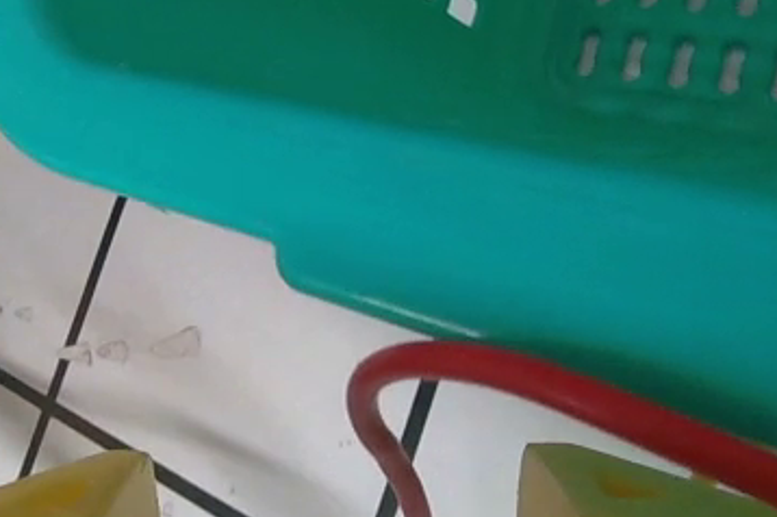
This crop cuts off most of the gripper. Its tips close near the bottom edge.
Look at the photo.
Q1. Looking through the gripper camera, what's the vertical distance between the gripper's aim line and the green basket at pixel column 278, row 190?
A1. Seen from the wrist camera, the green basket at pixel column 278, row 190 sits off the gripper axis vertically, at 0.037 metres up.

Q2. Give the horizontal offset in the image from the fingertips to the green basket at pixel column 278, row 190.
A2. The side offset from the fingertips to the green basket at pixel column 278, row 190 works out to 0.006 metres to the left.

